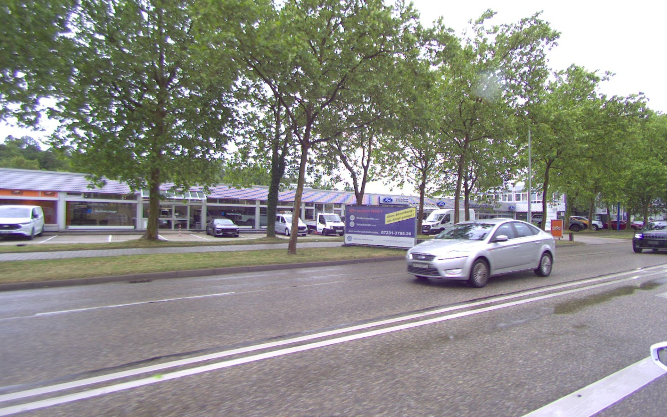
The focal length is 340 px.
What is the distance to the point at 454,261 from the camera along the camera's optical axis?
790 cm

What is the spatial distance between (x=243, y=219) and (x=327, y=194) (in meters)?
9.43

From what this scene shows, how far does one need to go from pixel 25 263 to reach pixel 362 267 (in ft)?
31.5

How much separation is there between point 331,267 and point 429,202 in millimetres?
38072

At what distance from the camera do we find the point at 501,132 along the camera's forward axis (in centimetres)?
1594

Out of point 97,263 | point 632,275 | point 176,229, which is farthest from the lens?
point 176,229

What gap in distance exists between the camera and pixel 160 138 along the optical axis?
12.7 meters

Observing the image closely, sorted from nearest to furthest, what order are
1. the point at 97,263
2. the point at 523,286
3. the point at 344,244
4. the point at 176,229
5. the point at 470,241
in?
1. the point at 523,286
2. the point at 470,241
3. the point at 97,263
4. the point at 344,244
5. the point at 176,229

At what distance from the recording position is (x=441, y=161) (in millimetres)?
31098

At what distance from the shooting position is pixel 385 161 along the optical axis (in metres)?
27.5

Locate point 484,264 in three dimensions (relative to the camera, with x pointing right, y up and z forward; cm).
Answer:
(335, -116, 769)

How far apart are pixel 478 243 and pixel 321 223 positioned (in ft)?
76.9

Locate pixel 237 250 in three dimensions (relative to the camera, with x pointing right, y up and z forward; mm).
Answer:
(-3769, -1462, 13135)

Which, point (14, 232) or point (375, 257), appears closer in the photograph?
point (375, 257)

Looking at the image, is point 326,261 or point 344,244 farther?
point 344,244

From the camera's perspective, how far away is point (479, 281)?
791 centimetres

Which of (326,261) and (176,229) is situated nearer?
(326,261)

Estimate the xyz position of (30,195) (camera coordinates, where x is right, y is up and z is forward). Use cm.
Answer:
(-2167, 104, 2423)

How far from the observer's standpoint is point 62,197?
2529 centimetres

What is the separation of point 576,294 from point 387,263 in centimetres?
575

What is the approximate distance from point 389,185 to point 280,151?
10389mm

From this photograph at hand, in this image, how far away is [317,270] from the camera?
390 inches

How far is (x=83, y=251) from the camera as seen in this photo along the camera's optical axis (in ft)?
39.7
